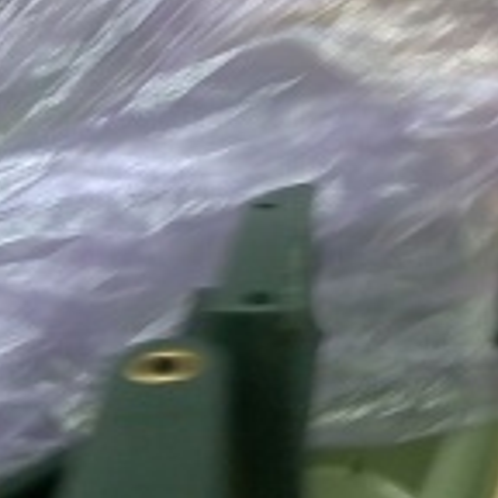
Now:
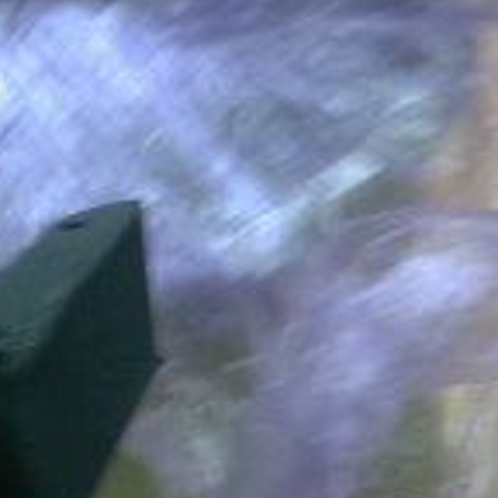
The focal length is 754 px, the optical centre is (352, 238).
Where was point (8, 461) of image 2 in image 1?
on the gripper
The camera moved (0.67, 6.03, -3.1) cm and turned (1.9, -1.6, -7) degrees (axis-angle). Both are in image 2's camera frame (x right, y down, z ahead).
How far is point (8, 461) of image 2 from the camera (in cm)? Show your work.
Same point in image 1: it moves with the camera, so can't triangulate
Estimated depth ~ 6.4 cm
